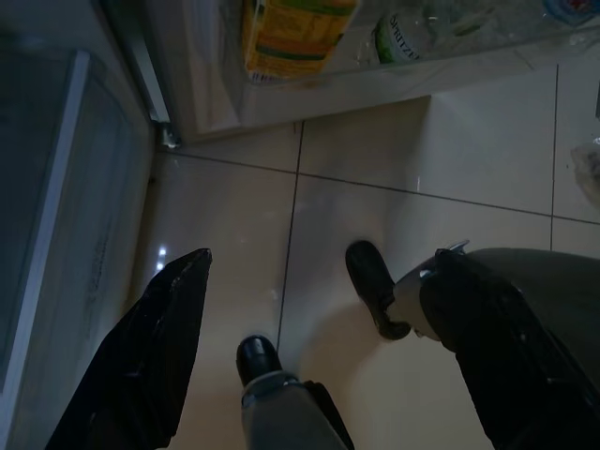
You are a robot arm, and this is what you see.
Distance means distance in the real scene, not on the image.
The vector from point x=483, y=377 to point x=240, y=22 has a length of 11 inches.
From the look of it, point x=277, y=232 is 26 inches from the camera.
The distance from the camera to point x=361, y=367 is 27 inches.
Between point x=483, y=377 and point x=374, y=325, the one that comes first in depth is point x=483, y=377.
